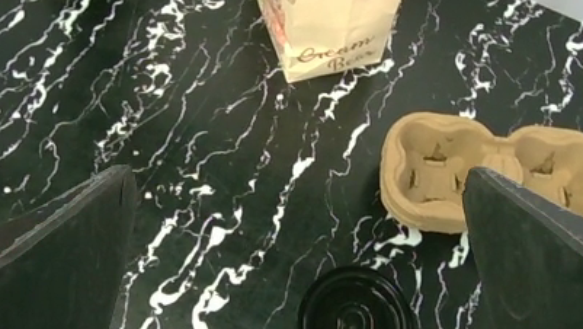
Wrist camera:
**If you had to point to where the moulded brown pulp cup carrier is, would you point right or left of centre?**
Right.

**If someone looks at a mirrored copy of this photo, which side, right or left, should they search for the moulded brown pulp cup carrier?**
Left.

